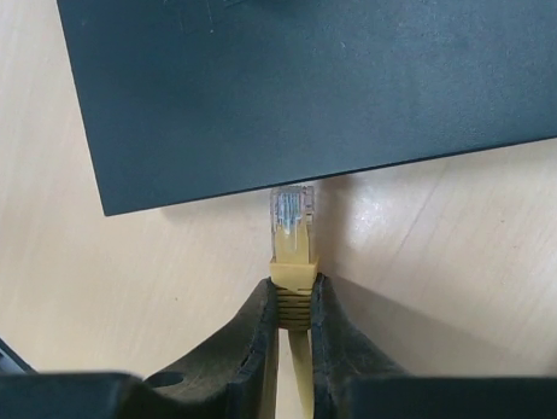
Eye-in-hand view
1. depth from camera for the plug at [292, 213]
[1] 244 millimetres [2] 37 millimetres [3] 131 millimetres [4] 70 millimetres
[3]
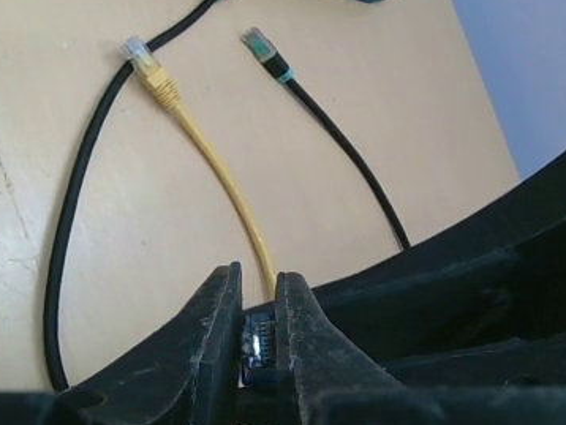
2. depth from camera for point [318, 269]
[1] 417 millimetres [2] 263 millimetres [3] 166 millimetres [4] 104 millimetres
[1]
